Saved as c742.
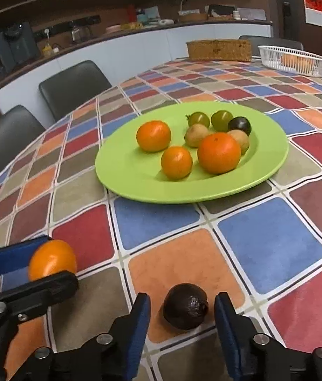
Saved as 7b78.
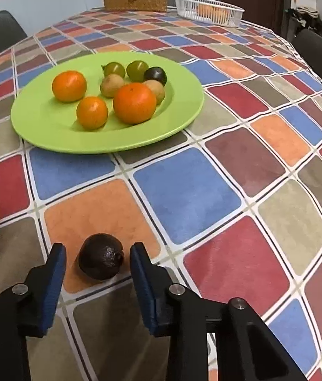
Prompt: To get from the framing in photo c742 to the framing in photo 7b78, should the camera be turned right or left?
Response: right

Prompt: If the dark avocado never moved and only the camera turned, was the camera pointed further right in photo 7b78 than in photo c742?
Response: yes

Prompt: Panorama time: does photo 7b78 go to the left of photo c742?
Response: no

